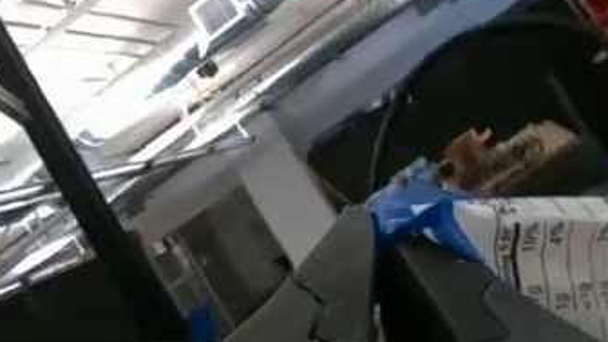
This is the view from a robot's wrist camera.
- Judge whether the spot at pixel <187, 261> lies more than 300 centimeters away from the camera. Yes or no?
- Yes.
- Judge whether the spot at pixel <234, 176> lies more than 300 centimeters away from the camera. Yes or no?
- Yes.
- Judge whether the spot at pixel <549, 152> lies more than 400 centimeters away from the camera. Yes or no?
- No.
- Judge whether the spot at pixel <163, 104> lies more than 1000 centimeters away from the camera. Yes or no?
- No.
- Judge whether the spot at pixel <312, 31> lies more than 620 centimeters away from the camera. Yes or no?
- No.
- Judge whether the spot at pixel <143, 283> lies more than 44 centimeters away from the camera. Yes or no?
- Yes.
